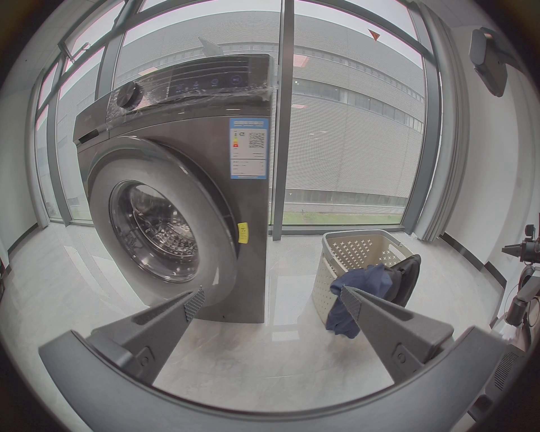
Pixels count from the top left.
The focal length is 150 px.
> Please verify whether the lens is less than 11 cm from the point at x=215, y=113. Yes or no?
no
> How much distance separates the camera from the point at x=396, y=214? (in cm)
127.6 cm
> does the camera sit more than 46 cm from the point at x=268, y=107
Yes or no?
no
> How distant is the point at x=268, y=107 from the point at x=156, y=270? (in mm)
533 mm
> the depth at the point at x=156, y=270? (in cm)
37.9 cm
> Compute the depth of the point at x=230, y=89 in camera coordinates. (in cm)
18.6 cm
